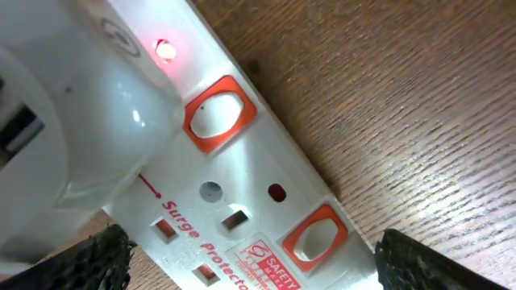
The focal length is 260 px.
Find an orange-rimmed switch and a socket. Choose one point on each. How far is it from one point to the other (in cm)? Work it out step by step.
Orange-rimmed switch: pixel (216, 113), depth ≈ 7.9 cm
Socket: pixel (235, 202), depth ≈ 8.5 cm
Offset in the image plane ≈ 2.9 cm
Depth offset = 8.5 − 7.9 = 0.6 cm
Straight-line distance = √(offset in the image plane² + depth offset²) = √(2.9² + 0.6²) = 3.0 cm
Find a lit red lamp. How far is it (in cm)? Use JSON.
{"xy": [165, 50], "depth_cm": 7.5}
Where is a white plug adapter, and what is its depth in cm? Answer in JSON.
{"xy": [65, 121], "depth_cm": 4.5}
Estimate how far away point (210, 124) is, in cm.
7.9
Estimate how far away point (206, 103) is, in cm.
7.8
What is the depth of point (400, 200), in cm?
11.1
